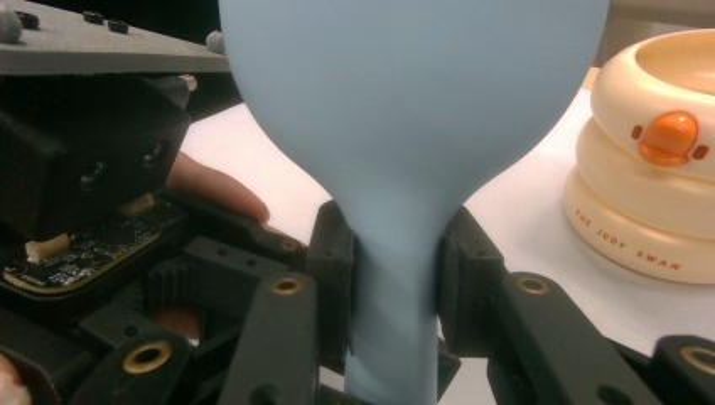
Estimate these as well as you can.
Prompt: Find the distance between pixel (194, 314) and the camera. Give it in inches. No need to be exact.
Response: Around 5 inches

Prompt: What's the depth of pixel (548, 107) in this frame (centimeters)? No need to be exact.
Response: Around 7 centimeters

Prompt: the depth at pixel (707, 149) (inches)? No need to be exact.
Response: Around 5 inches

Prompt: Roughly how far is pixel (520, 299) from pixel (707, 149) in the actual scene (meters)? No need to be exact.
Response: Around 0.13 meters

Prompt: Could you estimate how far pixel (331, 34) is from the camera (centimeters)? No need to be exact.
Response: Around 7 centimeters

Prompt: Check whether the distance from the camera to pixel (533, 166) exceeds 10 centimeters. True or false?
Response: True

